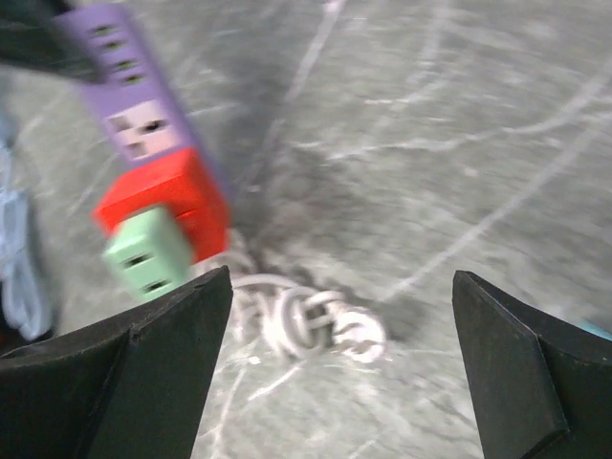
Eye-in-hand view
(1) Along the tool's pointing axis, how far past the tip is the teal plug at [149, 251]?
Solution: 4.6cm ahead.
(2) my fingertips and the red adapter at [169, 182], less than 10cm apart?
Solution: No
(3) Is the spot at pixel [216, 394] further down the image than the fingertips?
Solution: Yes.
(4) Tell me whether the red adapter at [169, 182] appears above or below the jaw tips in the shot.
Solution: The red adapter at [169, 182] appears above the jaw tips in the shot.
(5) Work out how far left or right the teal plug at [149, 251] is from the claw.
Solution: My estimate is 10.3cm to the left.
